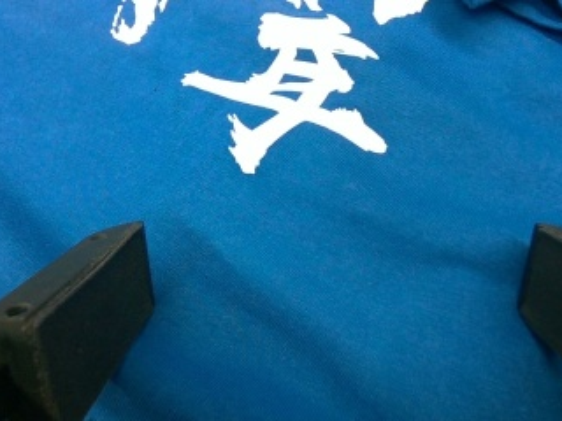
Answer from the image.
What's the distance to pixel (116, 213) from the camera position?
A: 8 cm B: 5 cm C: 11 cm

C

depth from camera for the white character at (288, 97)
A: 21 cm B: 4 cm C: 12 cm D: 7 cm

C

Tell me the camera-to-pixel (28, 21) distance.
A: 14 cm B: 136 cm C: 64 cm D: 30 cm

A

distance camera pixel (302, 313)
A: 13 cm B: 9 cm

B

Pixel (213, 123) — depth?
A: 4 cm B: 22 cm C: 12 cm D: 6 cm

C

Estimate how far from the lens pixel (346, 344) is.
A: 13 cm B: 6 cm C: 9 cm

C

